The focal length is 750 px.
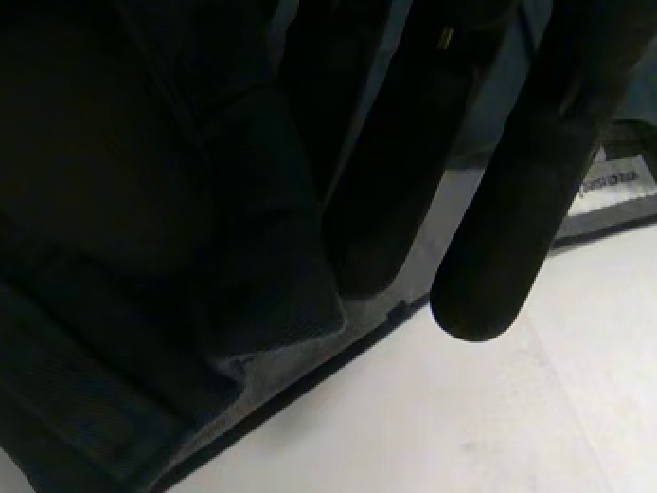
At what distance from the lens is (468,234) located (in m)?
0.124

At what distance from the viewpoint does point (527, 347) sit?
236 mm

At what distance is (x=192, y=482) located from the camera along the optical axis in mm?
152

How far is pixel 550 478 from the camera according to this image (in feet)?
0.718

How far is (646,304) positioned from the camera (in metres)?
0.286

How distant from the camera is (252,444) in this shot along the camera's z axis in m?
0.164

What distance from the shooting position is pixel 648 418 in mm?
259

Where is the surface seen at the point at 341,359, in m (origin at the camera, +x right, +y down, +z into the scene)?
(0.003, 0.029, 0.189)

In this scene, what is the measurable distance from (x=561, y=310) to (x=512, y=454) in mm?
60

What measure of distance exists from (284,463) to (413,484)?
3.9 cm

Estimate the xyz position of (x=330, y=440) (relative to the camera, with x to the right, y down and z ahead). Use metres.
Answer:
(0.000, 0.047, 0.178)

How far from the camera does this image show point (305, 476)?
0.556 ft

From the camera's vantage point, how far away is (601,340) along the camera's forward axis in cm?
26.0

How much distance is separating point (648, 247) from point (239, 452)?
205 mm

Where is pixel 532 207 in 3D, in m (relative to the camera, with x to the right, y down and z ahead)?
(0.031, -0.006, 0.120)
